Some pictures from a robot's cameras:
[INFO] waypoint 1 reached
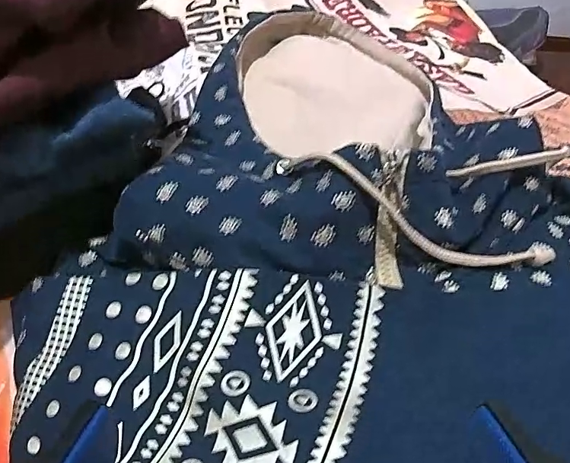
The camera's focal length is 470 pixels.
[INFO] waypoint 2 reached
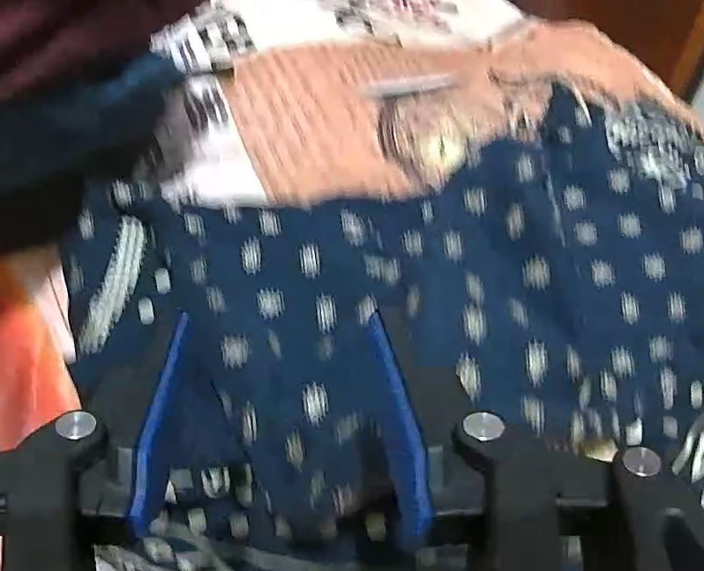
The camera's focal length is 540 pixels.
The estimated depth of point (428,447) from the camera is 8.4cm.
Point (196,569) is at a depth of 18.7cm.
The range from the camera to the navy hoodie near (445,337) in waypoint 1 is 20.3cm.
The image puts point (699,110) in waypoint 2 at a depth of 113.9cm.
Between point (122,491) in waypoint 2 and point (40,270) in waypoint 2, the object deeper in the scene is point (40,270) in waypoint 2.
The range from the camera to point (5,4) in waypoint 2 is 17.6cm.
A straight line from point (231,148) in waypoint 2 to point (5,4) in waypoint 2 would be 18.5cm long.
